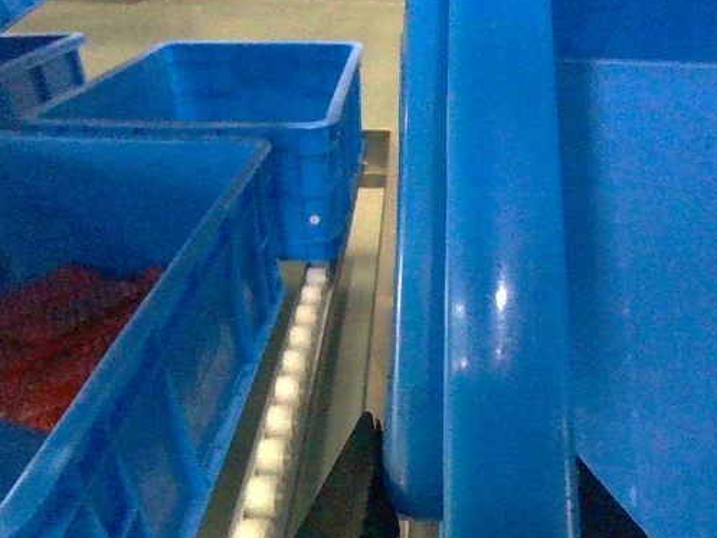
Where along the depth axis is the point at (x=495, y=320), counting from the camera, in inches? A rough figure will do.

~3 in.

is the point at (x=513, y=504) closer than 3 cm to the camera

No.

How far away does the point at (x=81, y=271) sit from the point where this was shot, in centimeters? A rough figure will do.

~59 cm.

